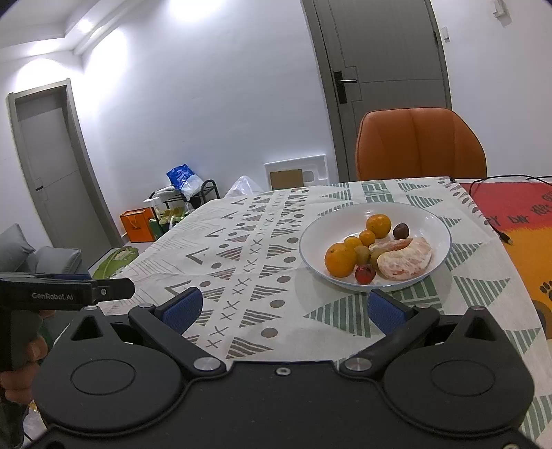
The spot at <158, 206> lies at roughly 214.6 cm from the camera.
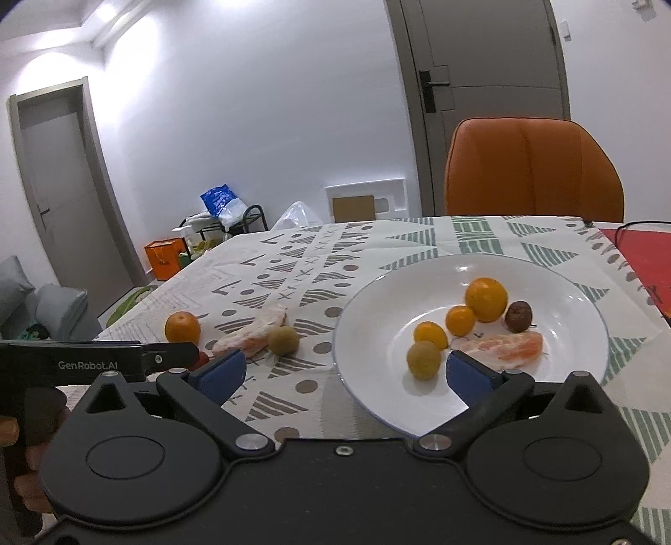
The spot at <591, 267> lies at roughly 28.2 cm from the camera.
